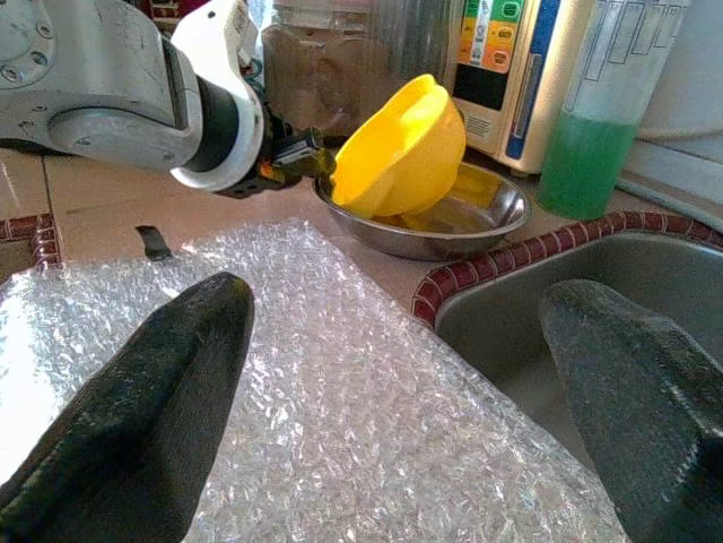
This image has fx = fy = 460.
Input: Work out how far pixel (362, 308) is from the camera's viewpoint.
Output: 23.2 centimeters.
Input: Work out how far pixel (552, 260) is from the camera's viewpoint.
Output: 35.6 centimeters.
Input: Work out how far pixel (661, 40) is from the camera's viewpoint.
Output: 31.8 centimeters.
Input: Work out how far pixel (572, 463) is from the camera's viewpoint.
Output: 15.9 centimeters.
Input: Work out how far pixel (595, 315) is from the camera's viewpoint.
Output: 8.1 centimeters.
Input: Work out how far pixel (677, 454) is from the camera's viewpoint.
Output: 6.0 centimeters.
